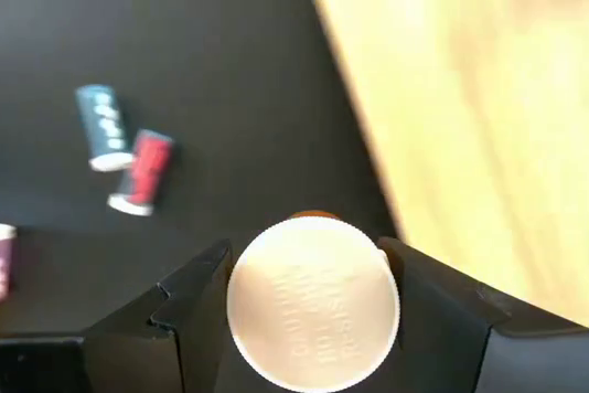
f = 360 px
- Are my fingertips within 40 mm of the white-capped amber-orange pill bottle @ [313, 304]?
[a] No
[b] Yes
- [b]
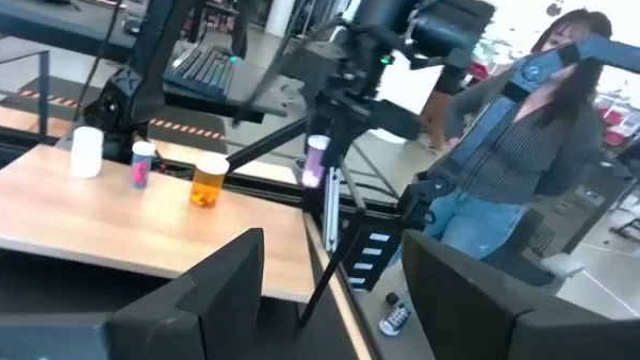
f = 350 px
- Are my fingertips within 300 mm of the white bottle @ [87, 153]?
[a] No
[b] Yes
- [a]
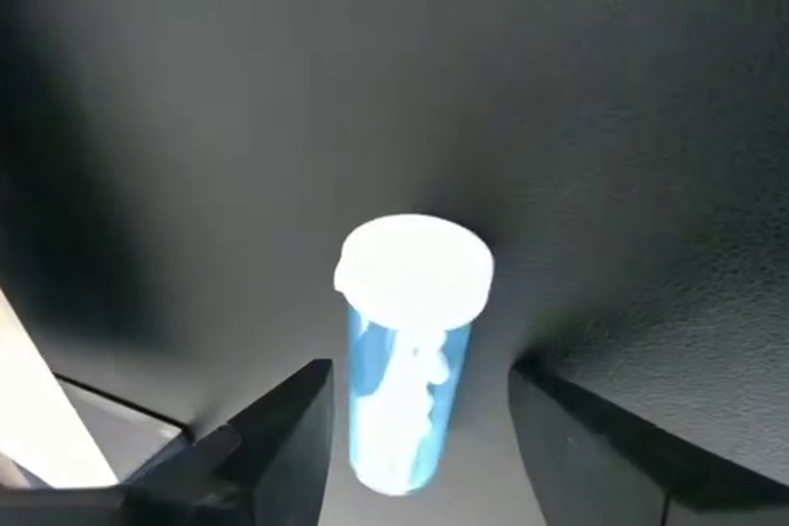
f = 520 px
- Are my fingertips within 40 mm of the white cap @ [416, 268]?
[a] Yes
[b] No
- [a]
